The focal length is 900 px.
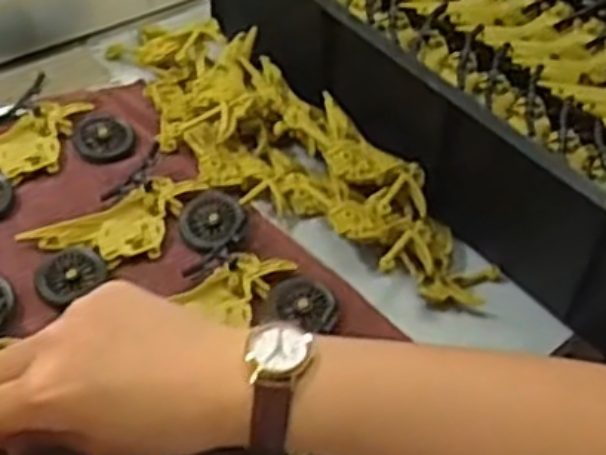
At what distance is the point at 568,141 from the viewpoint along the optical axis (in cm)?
51.4

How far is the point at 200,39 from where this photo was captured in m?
0.61

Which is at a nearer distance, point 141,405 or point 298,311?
point 141,405

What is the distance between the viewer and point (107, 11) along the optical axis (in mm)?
649

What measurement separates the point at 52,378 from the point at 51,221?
6.96 inches

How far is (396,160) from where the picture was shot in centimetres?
52.0

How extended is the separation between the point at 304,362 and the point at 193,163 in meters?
0.23

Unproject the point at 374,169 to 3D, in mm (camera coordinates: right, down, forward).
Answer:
(42, -34, 523)

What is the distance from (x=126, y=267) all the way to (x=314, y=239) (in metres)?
0.11

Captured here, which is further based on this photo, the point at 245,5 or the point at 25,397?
the point at 245,5

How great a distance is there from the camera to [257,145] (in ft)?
1.89

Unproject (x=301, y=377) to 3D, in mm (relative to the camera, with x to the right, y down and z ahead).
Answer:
(0, 59, 359)

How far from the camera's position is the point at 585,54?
1.954 feet

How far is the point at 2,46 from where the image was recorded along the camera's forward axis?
62.1 centimetres

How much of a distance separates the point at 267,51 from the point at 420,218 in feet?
0.57

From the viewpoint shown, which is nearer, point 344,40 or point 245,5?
point 344,40

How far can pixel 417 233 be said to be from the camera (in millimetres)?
506

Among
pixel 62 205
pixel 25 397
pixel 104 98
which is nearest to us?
pixel 25 397

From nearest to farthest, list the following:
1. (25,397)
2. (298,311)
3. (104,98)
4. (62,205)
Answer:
(25,397)
(298,311)
(62,205)
(104,98)

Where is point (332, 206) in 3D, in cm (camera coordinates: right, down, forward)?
(1.7, -1.2, 51.5)

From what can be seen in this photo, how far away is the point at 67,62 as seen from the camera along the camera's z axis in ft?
2.09

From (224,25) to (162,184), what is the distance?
15.8 cm

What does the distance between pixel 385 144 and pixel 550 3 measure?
7.36 inches
